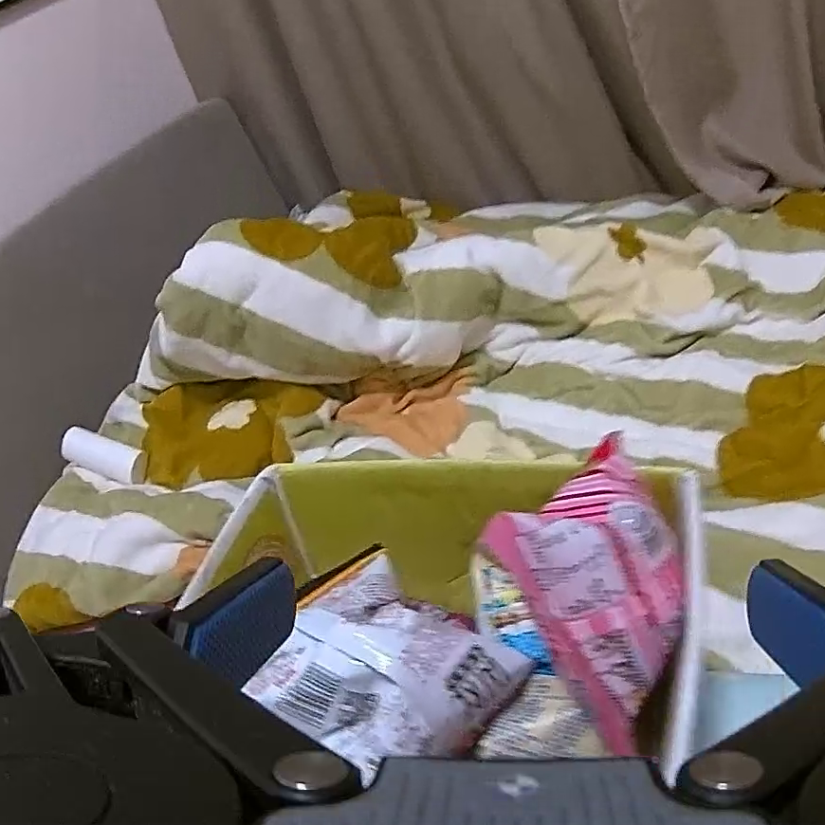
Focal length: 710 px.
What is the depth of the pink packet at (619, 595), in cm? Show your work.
Actual size: about 6.4 cm
Edges: (545, 640), (681, 560)
Size in the image = sqrt((681 - 545)^2 + (640 - 560)^2) = 158 px
Depth = focal length * actual size / size in the image = 710 * 6.4 / 158 = 28.8 cm
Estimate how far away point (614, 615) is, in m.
0.26
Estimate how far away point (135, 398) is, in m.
0.96
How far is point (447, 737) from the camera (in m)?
0.27
